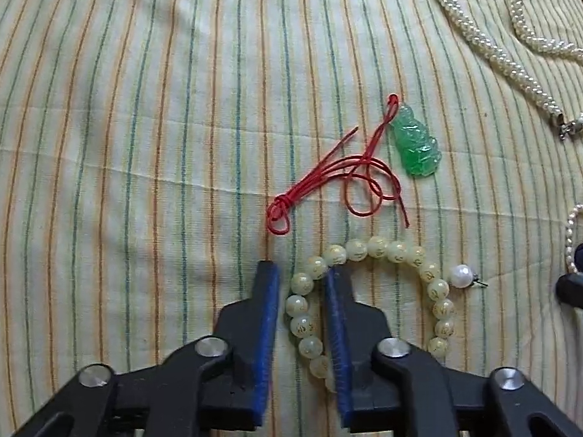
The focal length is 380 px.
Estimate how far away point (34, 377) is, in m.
0.090
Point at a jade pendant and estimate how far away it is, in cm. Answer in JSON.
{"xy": [414, 147], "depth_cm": 14.3}
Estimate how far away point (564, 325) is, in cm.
13.8
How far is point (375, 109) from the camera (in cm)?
14.5
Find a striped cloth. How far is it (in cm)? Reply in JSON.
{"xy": [51, 97], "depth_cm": 11.6}
